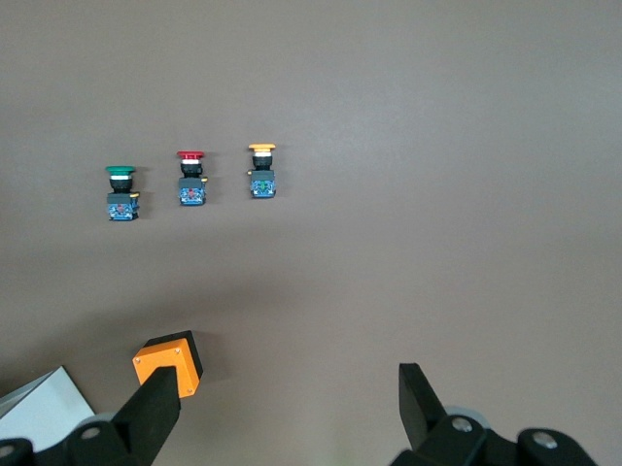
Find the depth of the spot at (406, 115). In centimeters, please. 57.3 cm.
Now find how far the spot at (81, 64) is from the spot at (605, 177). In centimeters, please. 82.7 cm.
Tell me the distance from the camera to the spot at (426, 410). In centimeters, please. 11.5 cm.
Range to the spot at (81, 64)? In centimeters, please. 52.9 cm.
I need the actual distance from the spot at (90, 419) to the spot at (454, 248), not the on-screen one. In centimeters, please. 58.3 cm.
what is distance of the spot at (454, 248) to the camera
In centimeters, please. 61.3 cm.
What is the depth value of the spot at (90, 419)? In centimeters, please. 11.3 cm.
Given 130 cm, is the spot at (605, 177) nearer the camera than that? Yes.
